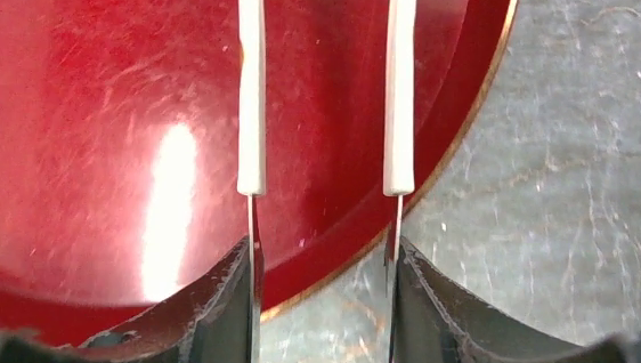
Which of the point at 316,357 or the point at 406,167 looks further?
the point at 316,357

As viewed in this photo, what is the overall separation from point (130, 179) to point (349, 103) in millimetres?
89

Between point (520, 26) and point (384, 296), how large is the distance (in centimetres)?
11.5

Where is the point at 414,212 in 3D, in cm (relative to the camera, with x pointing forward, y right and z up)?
(19.2, 3.7, -1.2)

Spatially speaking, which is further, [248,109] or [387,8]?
[387,8]

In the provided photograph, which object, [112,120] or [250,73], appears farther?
[112,120]

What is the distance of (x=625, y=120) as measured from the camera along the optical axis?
0.18 m

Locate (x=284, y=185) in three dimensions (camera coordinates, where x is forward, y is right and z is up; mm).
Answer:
(189, -14, -2)

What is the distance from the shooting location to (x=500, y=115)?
7.31 inches

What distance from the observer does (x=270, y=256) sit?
7.55 inches

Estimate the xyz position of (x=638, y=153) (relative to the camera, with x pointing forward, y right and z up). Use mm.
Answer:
(186, 122, 11)

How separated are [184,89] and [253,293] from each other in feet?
0.29

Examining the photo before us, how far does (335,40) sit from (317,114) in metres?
0.03

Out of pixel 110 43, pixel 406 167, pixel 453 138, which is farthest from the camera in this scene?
pixel 110 43

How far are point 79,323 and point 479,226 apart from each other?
0.16m

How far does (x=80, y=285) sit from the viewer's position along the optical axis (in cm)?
19.8

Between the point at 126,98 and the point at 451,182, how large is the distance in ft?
0.42

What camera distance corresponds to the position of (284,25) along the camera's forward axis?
0.18 metres

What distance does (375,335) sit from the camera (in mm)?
200

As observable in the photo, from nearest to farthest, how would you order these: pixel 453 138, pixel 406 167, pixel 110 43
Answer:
pixel 406 167, pixel 453 138, pixel 110 43

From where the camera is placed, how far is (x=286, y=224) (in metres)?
0.19

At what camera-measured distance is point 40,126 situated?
19.0cm

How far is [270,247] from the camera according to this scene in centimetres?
19.2
